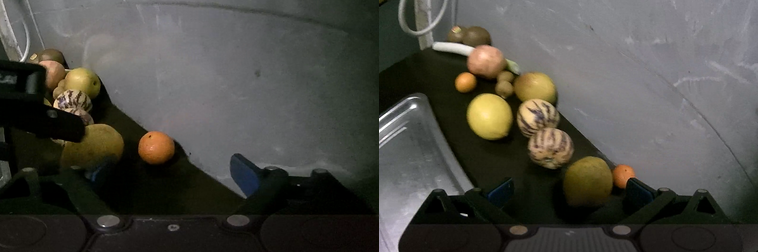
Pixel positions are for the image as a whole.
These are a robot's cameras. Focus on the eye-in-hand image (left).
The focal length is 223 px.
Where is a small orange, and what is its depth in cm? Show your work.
Position in the image: (157, 147)
Opposite edges: (138, 148), (175, 148)
Apparent span = 175 - 138 = 37 px
Actual span: about 3.4 cm
Distance from the camera = focal length * actual span / apparent span = 223 * 3.4 / 37 = 20.5 cm
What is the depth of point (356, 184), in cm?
8.1
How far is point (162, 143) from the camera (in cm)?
19.2
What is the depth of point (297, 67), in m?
0.09
